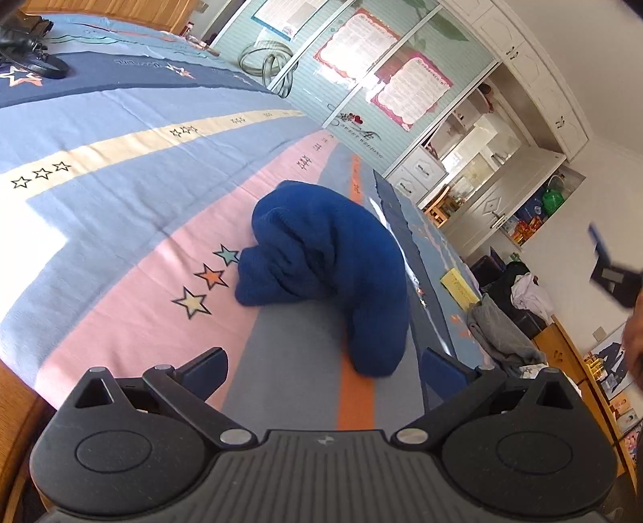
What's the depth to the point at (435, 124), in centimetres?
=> 232.8 cm
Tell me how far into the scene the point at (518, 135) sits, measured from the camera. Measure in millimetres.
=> 2903 mm
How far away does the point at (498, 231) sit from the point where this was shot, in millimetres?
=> 2804 mm
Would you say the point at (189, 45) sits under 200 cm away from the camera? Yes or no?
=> yes
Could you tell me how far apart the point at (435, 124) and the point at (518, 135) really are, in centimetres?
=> 160.9 cm
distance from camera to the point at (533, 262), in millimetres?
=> 2346 mm
